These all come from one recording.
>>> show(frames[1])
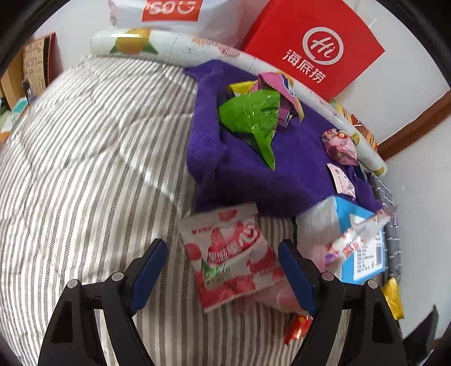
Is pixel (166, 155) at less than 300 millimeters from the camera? Yes.
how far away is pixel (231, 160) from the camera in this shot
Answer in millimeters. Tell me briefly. Looks like 123 millimeters.
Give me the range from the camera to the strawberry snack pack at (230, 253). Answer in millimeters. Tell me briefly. That's 114 millimeters.
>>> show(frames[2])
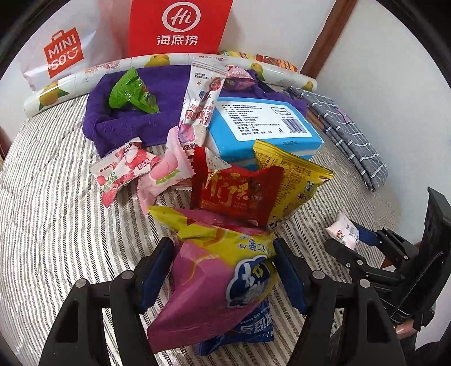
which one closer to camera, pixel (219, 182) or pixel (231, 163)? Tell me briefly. That would be pixel (219, 182).
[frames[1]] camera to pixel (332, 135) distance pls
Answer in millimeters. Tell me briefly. Looks like 258 millimeters.
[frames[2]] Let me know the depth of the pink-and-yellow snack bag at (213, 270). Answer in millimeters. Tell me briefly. Around 75 millimeters.
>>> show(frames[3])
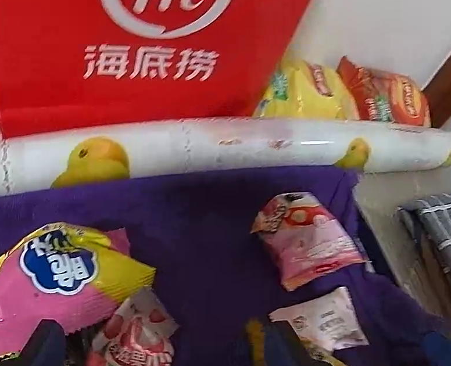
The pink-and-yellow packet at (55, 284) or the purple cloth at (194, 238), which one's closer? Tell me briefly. The pink-and-yellow packet is closer.
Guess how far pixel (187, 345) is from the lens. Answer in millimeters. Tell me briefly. 209 millimeters from the camera.
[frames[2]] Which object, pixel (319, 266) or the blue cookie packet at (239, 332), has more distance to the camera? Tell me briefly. Pixel (319, 266).
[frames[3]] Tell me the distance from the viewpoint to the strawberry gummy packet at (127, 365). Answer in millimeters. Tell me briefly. Depth: 157 millimeters.
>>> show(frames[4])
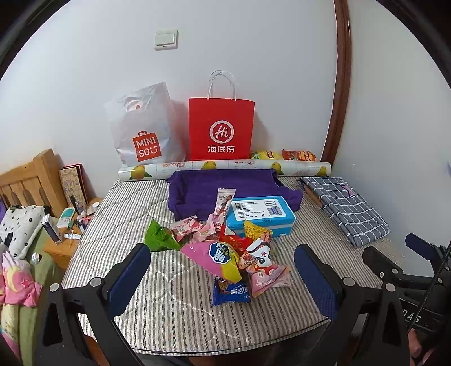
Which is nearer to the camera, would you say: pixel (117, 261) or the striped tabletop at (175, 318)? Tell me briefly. Should be the striped tabletop at (175, 318).
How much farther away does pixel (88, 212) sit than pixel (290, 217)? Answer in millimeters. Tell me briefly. Pixel (88, 212) is farther by 283 millimeters.
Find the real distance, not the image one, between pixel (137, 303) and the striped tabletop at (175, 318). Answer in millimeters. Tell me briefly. Straight line: 71 millimeters.
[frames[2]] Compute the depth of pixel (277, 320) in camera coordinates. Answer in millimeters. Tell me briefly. Maybe 120 millimeters.
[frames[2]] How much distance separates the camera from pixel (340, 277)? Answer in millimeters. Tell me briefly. Estimated at 155 millimeters.
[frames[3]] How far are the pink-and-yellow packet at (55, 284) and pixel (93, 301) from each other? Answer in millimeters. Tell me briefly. That's roughly 20 millimeters.
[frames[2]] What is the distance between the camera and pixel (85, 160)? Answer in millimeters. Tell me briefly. Depth: 159 millimeters.
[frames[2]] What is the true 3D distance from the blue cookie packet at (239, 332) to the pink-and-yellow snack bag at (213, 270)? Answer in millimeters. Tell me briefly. It comes to 68 millimeters.
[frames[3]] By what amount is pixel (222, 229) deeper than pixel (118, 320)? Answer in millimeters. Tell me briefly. My estimate is 111 millimeters.
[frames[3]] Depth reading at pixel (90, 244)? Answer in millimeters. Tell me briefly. Roughly 167 millimeters from the viewpoint.
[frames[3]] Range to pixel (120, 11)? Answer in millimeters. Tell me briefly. Somewhere near 197 millimeters.
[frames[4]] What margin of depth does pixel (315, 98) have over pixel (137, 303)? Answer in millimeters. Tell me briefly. Pixel (315, 98) is 403 millimeters farther back.
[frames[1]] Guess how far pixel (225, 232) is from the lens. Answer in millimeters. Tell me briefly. 129 millimeters.
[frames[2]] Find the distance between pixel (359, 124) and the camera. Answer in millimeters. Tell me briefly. 465 millimeters.
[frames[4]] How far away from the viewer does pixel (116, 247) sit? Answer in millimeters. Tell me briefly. Its depth is about 317 millimeters.
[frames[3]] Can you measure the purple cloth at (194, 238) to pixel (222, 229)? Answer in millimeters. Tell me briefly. Straight line: 23 millimeters.
